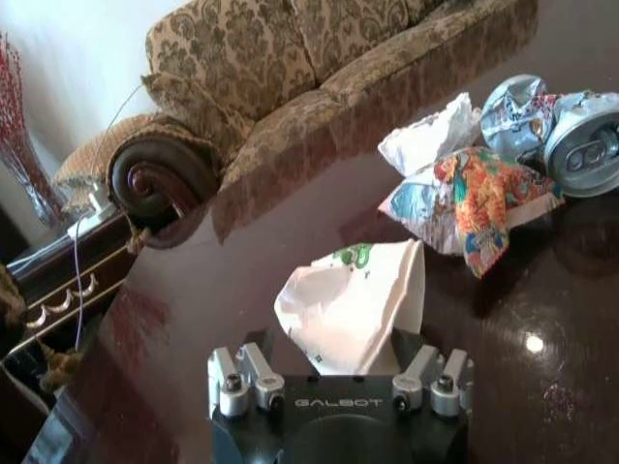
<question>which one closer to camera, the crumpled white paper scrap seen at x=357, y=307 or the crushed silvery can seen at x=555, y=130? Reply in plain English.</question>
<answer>Depth-wise, of the crumpled white paper scrap seen at x=357, y=307 and the crushed silvery can seen at x=555, y=130, the nearer is the crumpled white paper scrap.</answer>
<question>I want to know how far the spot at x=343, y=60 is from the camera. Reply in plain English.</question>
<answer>The z-distance from the camera to the spot at x=343, y=60 is 1556 millimeters.</answer>
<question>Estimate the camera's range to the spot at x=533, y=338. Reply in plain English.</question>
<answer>From the viewpoint of this photo, the spot at x=533, y=338 is 174 millimeters away.</answer>
